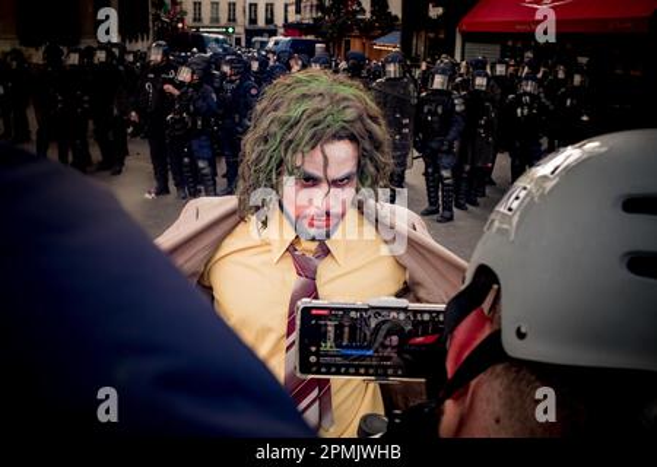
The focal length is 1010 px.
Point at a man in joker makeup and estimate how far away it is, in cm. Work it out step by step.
Location: (314, 226)
Edge pixels: (305, 72), (320, 434)
Apparent size = √((320 - 305)² + (434 - 72)²) = 362 px
Real size ≈ 56.8 cm
Depth = focal length × real size / apparent size = 1010 × 56.8 / 362 = 158.5 cm
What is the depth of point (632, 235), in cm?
106.7
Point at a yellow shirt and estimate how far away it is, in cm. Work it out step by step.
Location: (272, 283)
Edge pixels: (240, 225), (380, 412)
Apparent size = √((380 - 240)² + (412 - 225)²) = 234 px
Real size ≈ 36.0 cm
Depth = focal length × real size / apparent size = 1010 × 36.0 / 234 = 155.4 cm
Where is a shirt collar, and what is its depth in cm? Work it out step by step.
Location: (288, 234)
Edge pixels: (266, 234), (361, 231)
Apparent size = √((361 - 266)² + (234 - 231)²) = 95 px
Real size ≈ 14.7 cm
Depth = focal length × real size / apparent size = 1010 × 14.7 / 95 = 156.3 cm
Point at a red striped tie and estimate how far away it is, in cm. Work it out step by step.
Location: (295, 386)
Edge pixels: (301, 253), (313, 426)
Apparent size = √((313 - 301)² + (426 - 253)²) = 173 px
Real size ≈ 25.2 cm
Depth = focal length × real size / apparent size = 1010 × 25.2 / 173 = 147.1 cm
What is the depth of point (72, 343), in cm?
84.6
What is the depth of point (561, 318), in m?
1.069
